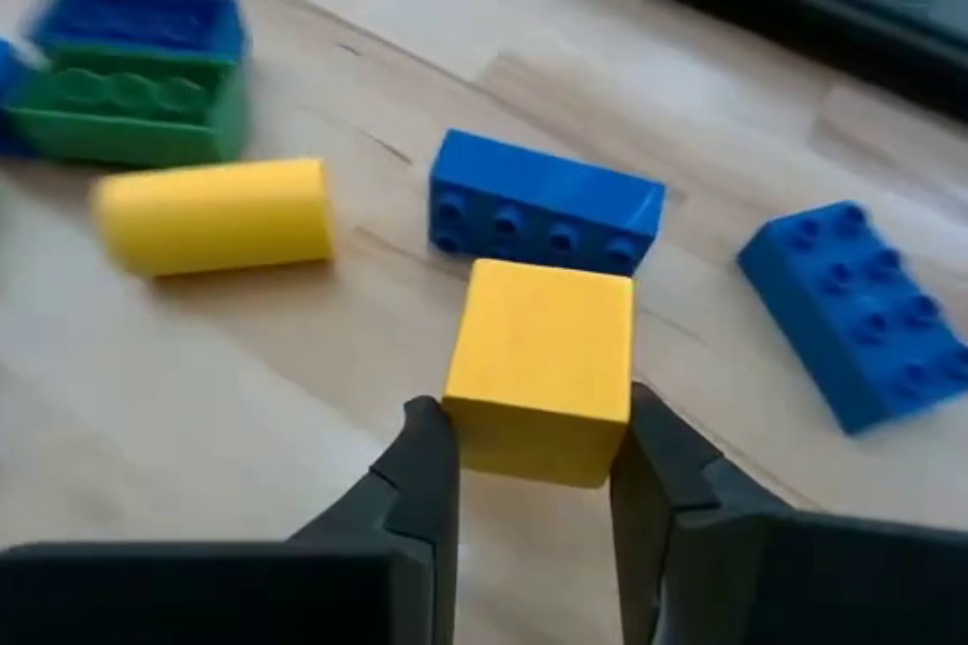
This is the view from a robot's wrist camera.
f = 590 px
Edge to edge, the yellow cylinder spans 30mm.
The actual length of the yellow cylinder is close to 64mm.
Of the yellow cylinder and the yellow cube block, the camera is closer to the yellow cube block.
